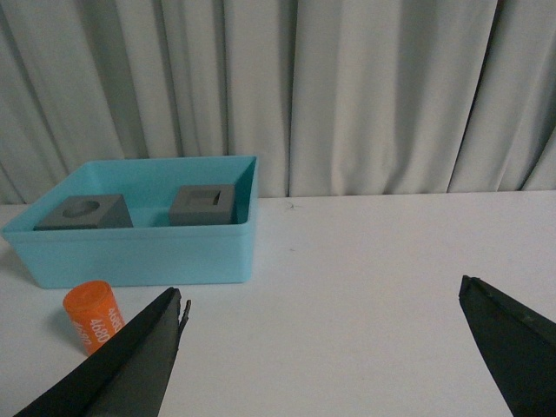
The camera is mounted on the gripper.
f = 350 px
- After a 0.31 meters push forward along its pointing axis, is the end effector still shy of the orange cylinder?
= No
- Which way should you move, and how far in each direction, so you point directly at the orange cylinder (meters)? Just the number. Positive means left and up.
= [0.200, -0.185]
